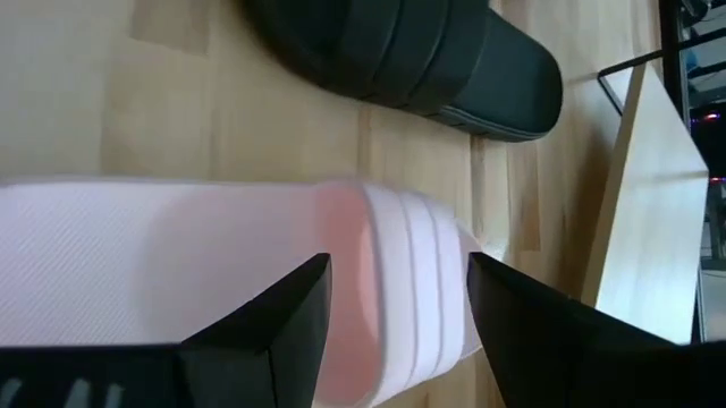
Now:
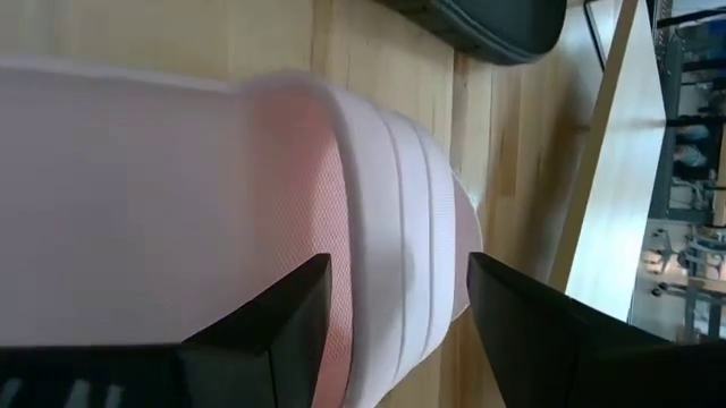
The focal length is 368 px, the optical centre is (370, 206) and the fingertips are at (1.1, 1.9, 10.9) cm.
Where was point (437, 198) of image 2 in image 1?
[444, 253]
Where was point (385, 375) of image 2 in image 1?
[399, 373]
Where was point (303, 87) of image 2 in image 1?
[347, 186]
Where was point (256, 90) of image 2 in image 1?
[319, 188]
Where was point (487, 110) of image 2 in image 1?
[504, 177]
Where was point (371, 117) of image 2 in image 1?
[393, 199]
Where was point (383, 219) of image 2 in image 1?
[399, 269]
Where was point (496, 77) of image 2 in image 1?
[510, 151]
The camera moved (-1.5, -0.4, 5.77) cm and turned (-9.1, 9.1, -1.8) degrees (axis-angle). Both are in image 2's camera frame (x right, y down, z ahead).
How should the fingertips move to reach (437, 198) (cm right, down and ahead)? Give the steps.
Match in image 1: (444, 253)
Lens distortion: small
Corrected for the turn = (444, 253) rotated by (9.1, -9.1, 1.8) degrees = (384, 195)
Parallax in x = 384 − 437 = -53 px
Pixels from centre = 384 − 370 = 14 px
Depth = (focal length × move right − pixels from centre × move ahead) ÷ parallax = (368 × (-1.5) − 14 × 5.77) ÷ (-53) = (-552 − 80.78) ÷ (-53) = -632.78 ÷ (-53) = 11.9 cm
Right of the camera = (x − centre x) × depth ÷ focal length = (437 − 370) × 11.9 ÷ 368 = 2.2 cm
Down from the camera = (y − centre y) × depth ÷ focal length = (198 − 206) × 11.9 ÷ 368 = -0.3 cm
From the fingertips = (right, down, depth) − fingertips = (2.2, -0.3, 11.9) − (1.1, 1.9, 10.9) = (1.1, -2.2, 1.0) cm
Is that point where the fingertips would close? no
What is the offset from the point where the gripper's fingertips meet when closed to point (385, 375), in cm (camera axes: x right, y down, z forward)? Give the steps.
Match in image 1: (399, 373)
Lens distortion: small
Corrected for the turn = (399, 373) rotated by (9.1, -9.1, 1.8) degrees = (336, 307)
Parallax in y = 307 − 375 = -68 px
Pixels from centre = 307 − 206 = 101 px
Depth = (focal length × move down − pixels from centre × move ahead) ÷ parallax = (368 × (-0.4) − 101 × 5.77) ÷ (-68) = (-147.2 − 582.77) ÷ (-68) = -729.97 ÷ (-68) = 10.7 cm
Right of the camera = (x − centre x) × depth ÷ focal length = (385 − 370) × 10.7 ÷ 368 = 0.4 cm
Down from the camera = (y − centre y) × depth ÷ focal length = (375 − 206) × 10.7 ÷ 368 = 4.9 cm
From the fingertips = (right, down, depth) − fingertips = (0.4, 4.9, 10.7) − (1.1, 1.9, 10.9) = (-0.7, 3.0, -0.2) cm
Is that point where the fingertips would close? no
